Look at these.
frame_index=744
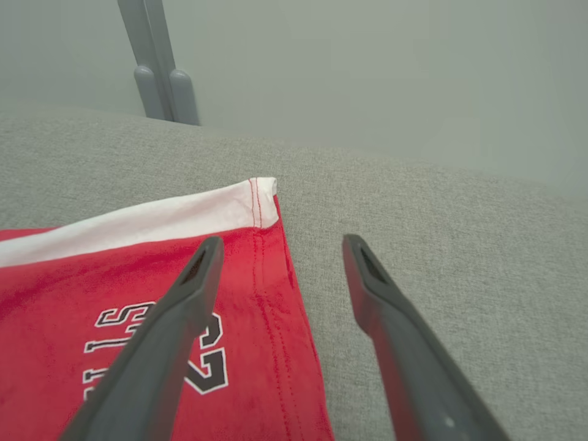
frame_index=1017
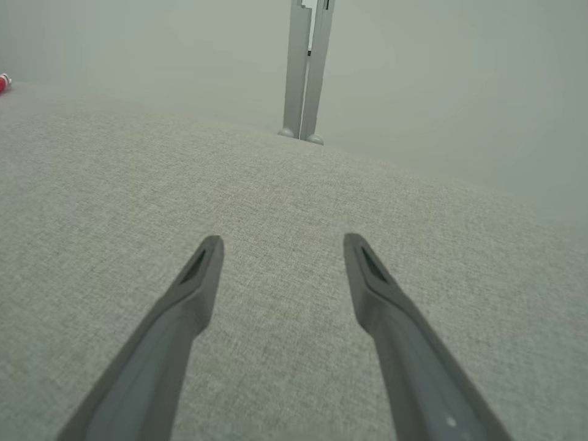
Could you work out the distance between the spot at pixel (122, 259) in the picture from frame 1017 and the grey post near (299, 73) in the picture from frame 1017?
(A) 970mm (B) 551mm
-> (B)
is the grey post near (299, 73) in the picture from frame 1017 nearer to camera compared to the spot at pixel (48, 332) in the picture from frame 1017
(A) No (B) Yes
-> (A)
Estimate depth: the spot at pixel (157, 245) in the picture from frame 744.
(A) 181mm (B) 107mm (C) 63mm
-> (A)
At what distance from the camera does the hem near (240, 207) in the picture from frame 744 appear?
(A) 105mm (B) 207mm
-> (B)
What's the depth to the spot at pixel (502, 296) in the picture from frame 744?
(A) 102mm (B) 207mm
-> (B)
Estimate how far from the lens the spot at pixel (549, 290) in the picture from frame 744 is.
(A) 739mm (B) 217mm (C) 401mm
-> (B)
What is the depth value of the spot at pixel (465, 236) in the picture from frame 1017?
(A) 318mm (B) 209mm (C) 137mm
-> (B)
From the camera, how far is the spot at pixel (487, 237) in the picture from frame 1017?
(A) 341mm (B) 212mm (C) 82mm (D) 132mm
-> (B)
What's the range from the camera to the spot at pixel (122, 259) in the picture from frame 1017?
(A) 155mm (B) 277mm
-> (A)
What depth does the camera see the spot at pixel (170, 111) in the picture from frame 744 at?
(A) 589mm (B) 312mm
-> (A)
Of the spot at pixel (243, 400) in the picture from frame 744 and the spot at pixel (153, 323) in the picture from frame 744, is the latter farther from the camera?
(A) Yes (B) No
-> (B)
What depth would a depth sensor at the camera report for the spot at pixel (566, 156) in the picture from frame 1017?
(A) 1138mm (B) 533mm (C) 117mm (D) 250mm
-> (B)
